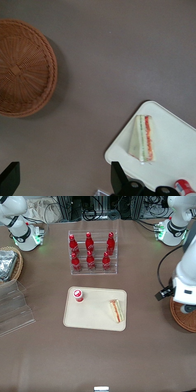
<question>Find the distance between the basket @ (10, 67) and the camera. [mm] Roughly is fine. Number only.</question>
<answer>493</answer>
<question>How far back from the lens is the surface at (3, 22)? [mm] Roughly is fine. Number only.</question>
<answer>436</answer>
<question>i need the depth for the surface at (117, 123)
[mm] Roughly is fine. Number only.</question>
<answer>537</answer>
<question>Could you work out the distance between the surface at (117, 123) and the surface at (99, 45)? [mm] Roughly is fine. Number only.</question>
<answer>259</answer>
